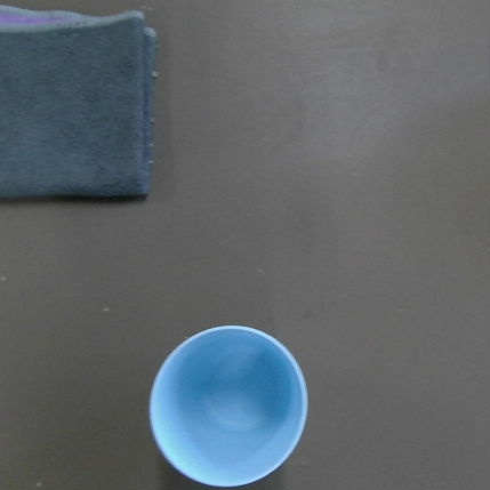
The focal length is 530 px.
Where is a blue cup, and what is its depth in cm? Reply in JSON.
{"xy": [227, 394], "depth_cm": 33.8}
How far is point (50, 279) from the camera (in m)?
0.342
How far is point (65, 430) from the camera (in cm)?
33.2
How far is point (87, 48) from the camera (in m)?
0.350
